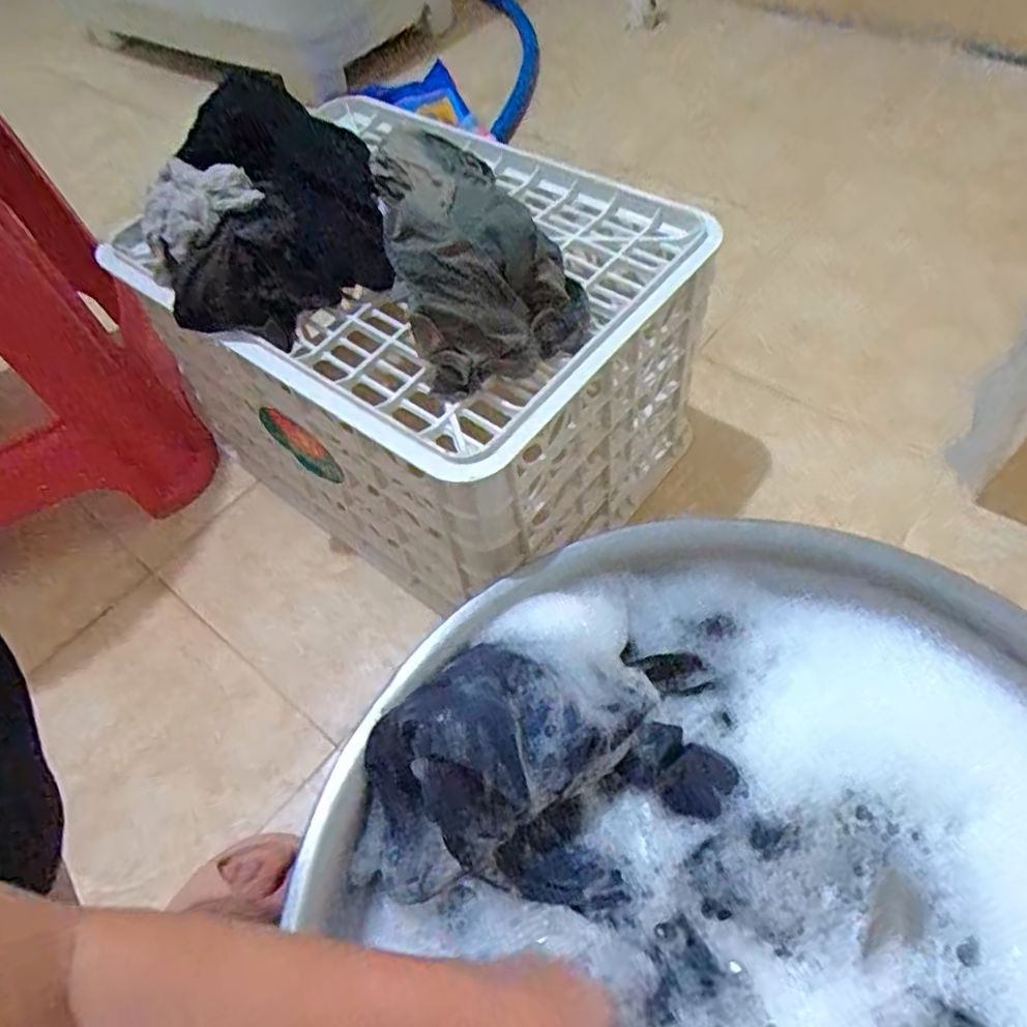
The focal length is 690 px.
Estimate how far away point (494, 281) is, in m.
0.474
